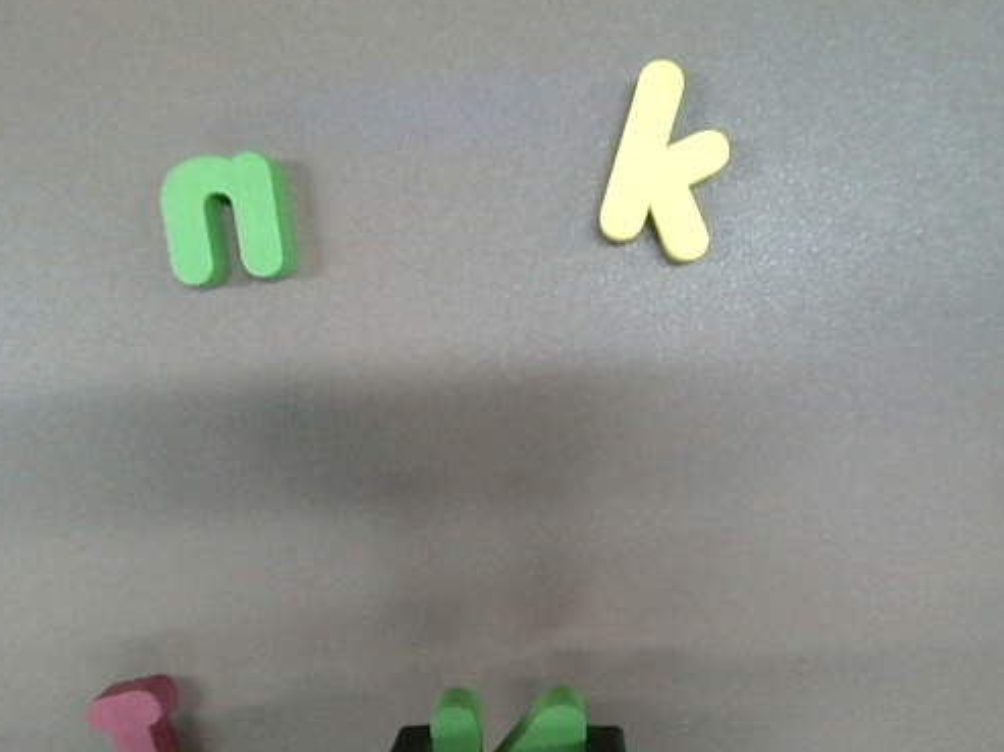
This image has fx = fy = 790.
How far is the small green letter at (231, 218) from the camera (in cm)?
15.7
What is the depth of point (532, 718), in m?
0.15
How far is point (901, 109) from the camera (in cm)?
15.4
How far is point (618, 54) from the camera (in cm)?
15.4
